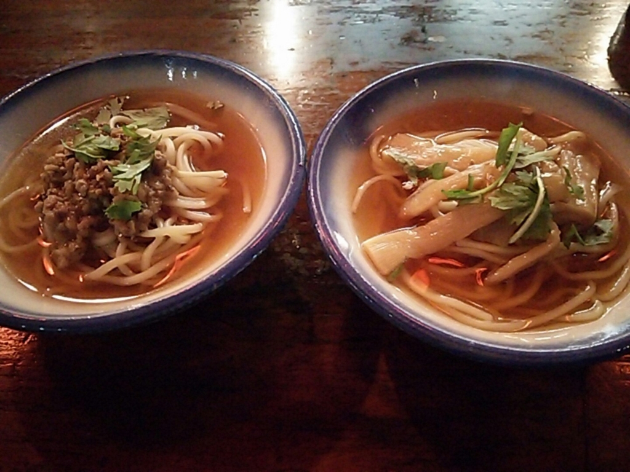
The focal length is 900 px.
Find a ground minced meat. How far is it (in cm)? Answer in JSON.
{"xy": [90, 201], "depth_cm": 42.1}
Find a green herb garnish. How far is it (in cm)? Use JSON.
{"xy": [498, 162], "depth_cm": 41.8}
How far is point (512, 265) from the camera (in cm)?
41.1
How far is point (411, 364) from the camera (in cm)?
40.2
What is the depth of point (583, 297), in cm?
40.1
